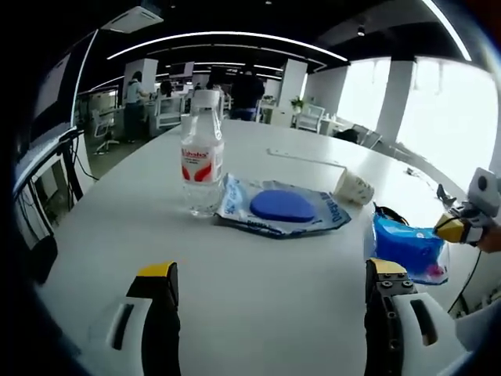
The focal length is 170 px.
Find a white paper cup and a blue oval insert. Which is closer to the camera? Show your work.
White paper cup: pixel (354, 186), depth ≈ 32.3 cm
Blue oval insert: pixel (282, 208), depth ≈ 27.0 cm
Comparison: 27.0 < 32.3
Closer: blue oval insert
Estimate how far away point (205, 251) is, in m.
0.189
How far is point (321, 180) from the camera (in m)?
0.422
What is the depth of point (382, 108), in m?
2.309
